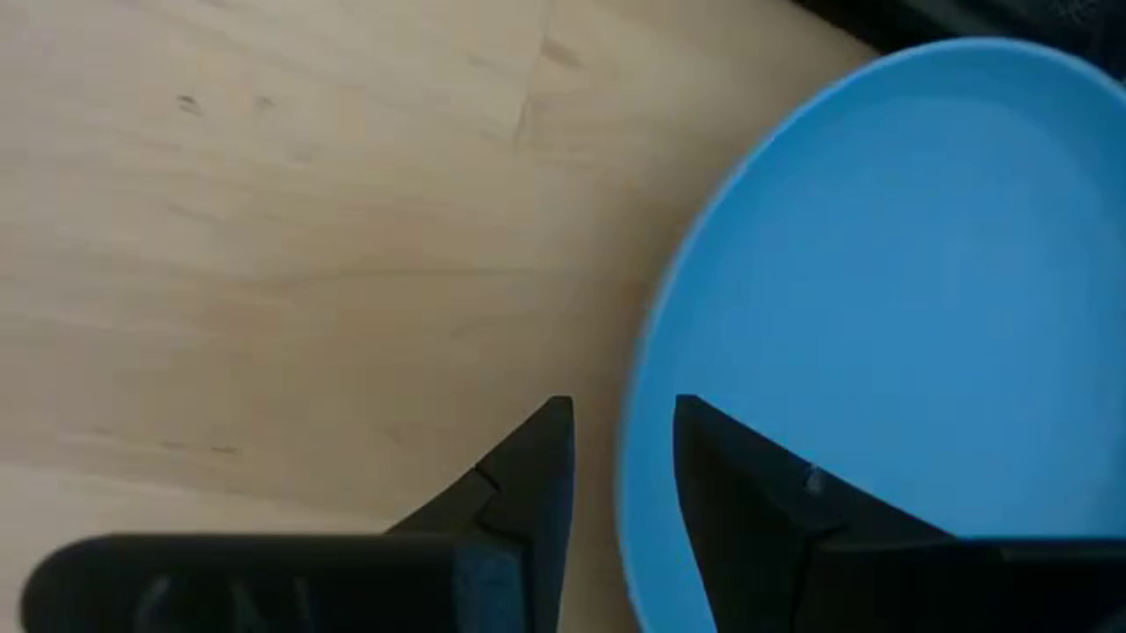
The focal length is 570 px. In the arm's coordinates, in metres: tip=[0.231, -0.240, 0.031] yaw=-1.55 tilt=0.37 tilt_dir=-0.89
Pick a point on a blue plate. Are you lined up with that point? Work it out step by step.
Blue plate: at (880, 301)
Spot straight below the gripper: (561, 371)
Error right in the picture ≈ 0.091 m
Error up in the picture ≈ 0.017 m
Picture right, in the arm's axes = (cos(yaw), sin(yaw)) = (cos(-1.55), sin(-1.55)) = (0.021, -1.000)
Picture up, in the arm's axes = (-sin(yaw), cos(yaw)) = (1.000, 0.021)
Move = error right · picture right + error up · picture up = 0.091 · (0.021, -1.000) + 0.017 · (1.000, 0.021) = (0.019, -0.091) m
New position = tip + move = (0.231, -0.240) + (0.019, -0.091) = (0.250, -0.331) m
Distance to move = √(0.019² + (-0.091)²) = 0.093 m
Lined up (within 0.02 m)? 0.093 ≥ 0.02, so no
